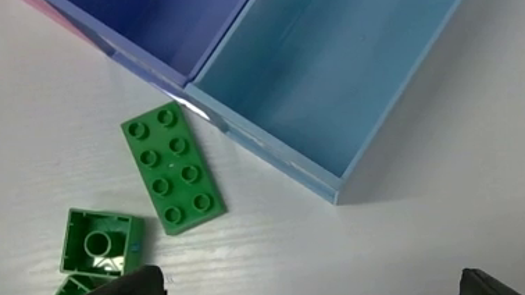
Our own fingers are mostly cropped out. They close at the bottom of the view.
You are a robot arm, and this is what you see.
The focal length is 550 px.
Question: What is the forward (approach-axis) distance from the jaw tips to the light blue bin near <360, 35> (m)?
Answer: To be level with the light blue bin near <360, 35>, the gripper must still advance 0.179 metres.

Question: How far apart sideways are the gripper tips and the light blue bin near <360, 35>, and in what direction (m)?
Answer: To line the gripper up with the light blue bin near <360, 35>, it needs to move 0.021 metres to the right.

